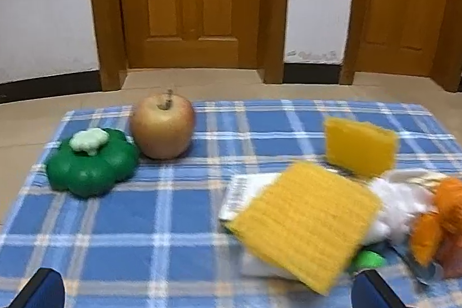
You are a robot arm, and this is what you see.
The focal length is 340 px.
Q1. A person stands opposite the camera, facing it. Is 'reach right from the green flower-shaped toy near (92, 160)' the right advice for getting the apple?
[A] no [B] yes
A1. [A] no

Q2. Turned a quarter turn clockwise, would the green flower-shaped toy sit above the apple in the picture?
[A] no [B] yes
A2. [B] yes

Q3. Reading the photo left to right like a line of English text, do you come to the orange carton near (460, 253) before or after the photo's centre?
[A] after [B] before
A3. [A] after

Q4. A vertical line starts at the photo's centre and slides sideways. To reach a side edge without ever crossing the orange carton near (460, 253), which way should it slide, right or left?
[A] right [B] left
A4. [B] left

